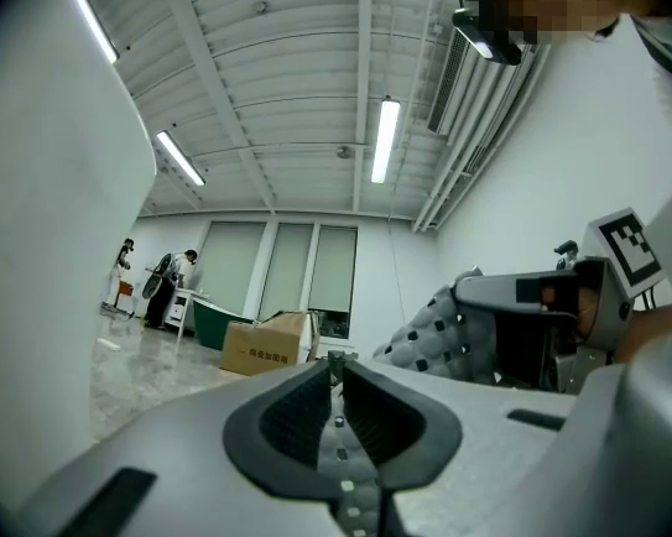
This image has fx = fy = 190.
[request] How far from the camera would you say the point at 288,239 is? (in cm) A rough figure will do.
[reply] Approximately 386 cm.
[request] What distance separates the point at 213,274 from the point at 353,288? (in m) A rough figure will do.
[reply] The distance is about 2.98 m.
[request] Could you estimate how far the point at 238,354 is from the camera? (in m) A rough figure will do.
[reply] 1.51 m.
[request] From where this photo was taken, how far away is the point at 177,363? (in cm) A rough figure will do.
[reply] Roughly 121 cm from the viewpoint.
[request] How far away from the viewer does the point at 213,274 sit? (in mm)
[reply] Depth: 3617 mm.
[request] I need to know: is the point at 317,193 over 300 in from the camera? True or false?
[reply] False
